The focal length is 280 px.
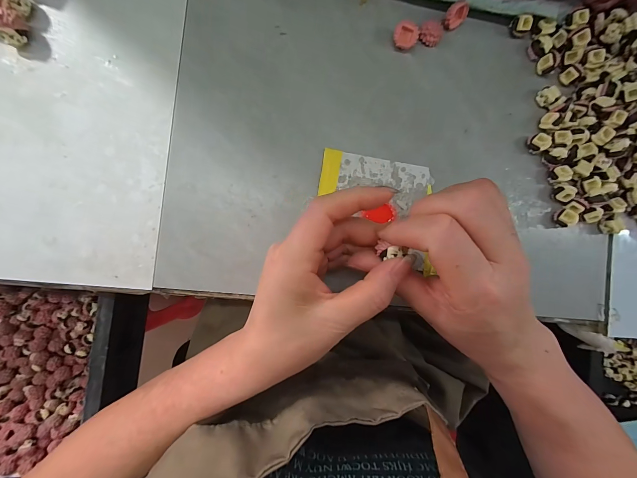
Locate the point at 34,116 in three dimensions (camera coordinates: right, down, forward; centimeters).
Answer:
(-20.8, -9.0, 20.5)

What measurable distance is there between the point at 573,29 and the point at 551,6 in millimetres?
28

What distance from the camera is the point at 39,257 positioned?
205mm

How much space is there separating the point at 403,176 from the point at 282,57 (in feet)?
0.460

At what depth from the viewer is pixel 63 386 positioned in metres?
0.439

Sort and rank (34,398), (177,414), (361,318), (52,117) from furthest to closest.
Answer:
(34,398) > (52,117) > (177,414) > (361,318)

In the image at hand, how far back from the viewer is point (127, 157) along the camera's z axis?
0.215 metres

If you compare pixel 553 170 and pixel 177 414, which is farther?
pixel 553 170

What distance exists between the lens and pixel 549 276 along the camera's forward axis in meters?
0.267

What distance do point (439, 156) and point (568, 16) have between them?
16.6 cm

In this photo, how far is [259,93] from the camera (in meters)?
0.226

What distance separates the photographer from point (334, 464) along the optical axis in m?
0.186

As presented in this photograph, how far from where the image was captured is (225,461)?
16.4 cm

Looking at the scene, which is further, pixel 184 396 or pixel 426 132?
pixel 426 132

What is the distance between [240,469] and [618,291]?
0.351m

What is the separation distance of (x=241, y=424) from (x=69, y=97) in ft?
0.893

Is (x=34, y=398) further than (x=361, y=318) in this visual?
Yes

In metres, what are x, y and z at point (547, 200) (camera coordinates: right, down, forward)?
(0.210, -0.036, 0.257)

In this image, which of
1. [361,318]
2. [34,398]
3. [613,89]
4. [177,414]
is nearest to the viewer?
[361,318]

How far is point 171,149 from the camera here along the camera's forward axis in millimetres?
219

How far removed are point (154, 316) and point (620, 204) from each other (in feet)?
2.798

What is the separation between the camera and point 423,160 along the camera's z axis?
24.3cm

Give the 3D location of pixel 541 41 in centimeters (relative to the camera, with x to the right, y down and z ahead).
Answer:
(19.7, -17.5, 24.8)
